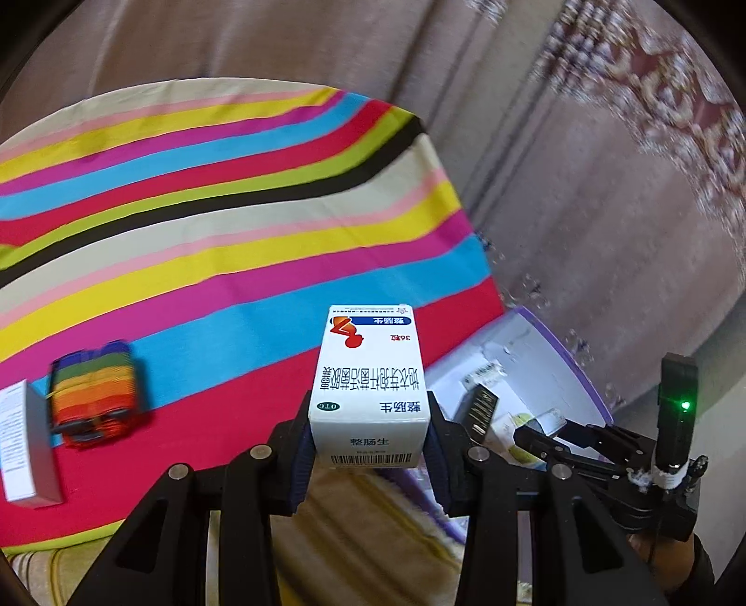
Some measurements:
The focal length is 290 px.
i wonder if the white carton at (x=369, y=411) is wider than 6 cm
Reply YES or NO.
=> NO
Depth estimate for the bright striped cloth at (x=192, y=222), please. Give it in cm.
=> 28.3
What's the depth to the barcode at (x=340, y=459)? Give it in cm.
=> 10.3
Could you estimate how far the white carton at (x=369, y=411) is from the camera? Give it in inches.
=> 3.7
